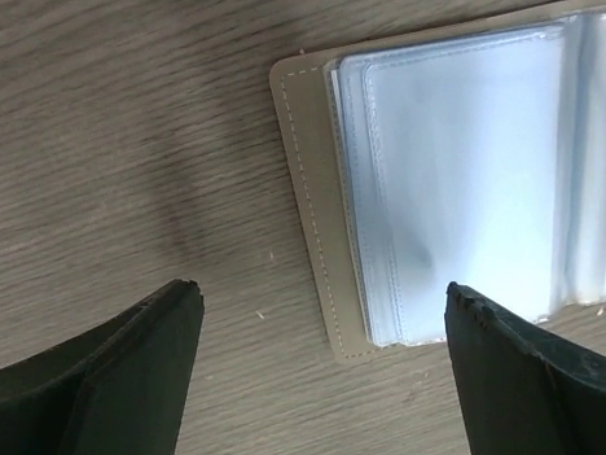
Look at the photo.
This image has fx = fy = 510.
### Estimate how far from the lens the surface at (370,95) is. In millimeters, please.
135 mm

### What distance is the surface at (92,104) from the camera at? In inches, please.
5.3 in

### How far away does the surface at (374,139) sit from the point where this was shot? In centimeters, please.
14.0 cm

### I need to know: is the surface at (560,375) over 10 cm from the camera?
no

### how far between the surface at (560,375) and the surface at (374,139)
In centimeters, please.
8.2 cm

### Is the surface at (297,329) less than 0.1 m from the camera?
no

